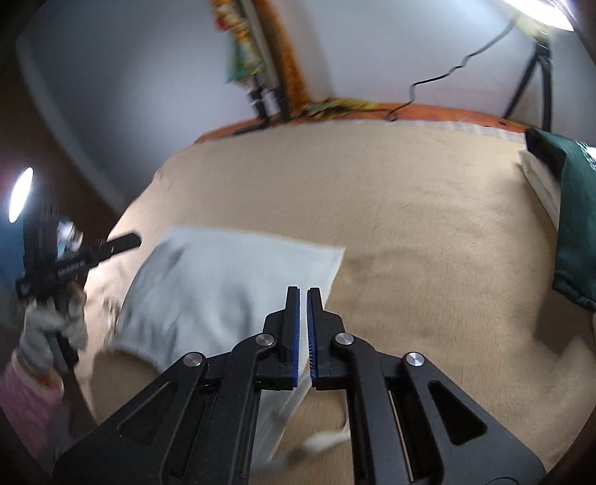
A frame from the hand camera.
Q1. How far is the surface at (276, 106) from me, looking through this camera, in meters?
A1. Around 0.389 m.

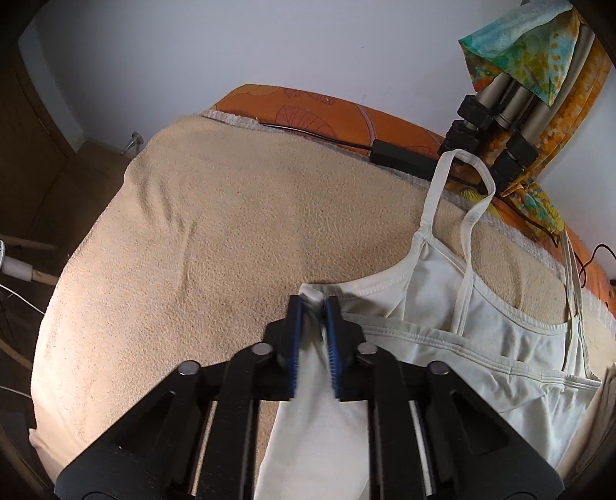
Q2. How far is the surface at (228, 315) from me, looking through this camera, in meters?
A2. Around 0.131 m.

